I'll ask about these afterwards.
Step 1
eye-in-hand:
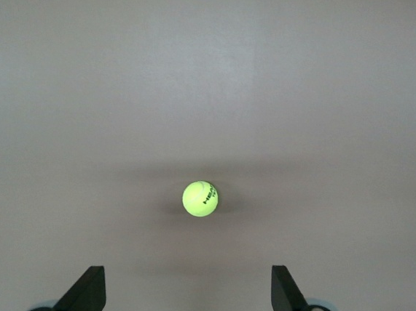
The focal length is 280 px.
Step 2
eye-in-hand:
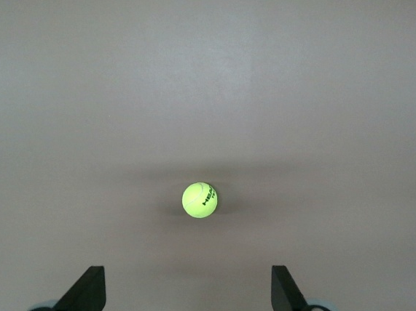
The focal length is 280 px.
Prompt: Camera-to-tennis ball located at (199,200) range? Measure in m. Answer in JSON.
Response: {"result_m": 0.478}

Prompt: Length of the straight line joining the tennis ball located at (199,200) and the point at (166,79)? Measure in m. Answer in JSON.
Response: {"result_m": 0.233}

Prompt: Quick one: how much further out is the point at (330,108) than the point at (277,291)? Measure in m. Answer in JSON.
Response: {"result_m": 0.392}

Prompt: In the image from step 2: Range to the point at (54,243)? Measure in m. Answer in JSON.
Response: {"result_m": 0.589}

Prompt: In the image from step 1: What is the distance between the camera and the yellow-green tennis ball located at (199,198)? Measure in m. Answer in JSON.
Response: {"result_m": 0.477}

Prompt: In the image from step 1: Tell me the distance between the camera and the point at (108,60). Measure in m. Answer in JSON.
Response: {"result_m": 0.524}

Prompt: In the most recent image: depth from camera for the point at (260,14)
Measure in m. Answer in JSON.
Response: {"result_m": 0.507}

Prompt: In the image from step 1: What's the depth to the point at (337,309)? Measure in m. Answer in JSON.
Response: {"result_m": 0.597}

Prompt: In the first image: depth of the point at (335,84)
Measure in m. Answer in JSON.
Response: {"result_m": 0.523}

